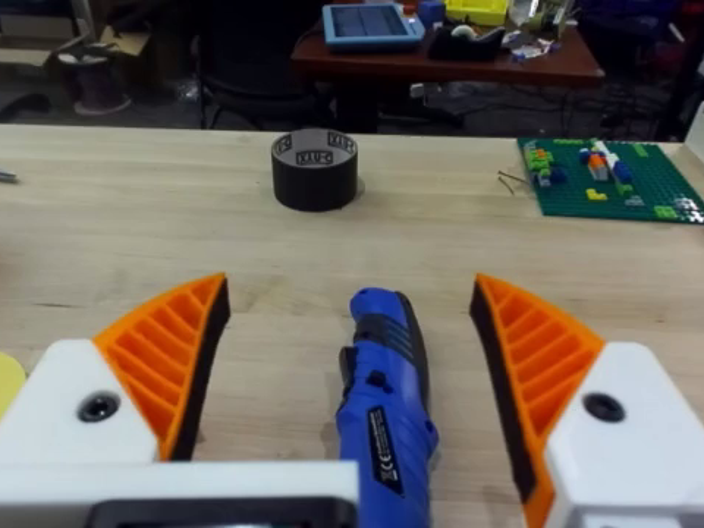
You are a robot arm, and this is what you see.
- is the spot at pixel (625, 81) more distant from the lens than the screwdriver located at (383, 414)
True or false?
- true
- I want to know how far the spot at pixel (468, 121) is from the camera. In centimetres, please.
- approx. 274.3 centimetres
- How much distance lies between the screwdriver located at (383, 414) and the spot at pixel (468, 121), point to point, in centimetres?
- approx. 264.9 centimetres
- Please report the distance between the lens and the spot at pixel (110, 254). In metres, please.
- approx. 0.456 metres
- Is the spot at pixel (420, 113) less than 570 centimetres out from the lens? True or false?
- true
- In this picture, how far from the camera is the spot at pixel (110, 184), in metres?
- approx. 0.548 metres
